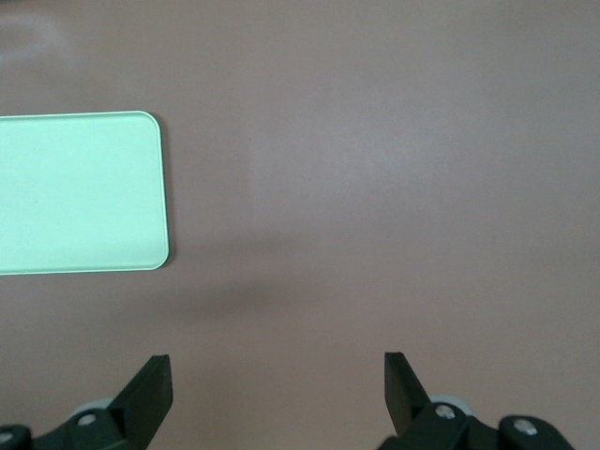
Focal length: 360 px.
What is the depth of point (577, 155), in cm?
60.3
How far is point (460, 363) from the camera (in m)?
0.641
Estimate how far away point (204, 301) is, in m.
0.634
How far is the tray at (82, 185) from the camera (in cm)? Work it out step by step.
Physical size: about 26.5 cm
Opposite edges: (79, 114), (84, 271)
Size in the image = sqrt((84 - 79)^2 + (271 - 114)^2) = 157 px
Depth = focal length * physical size / size in the image = 360 * 26.5 / 157 = 60.8 cm
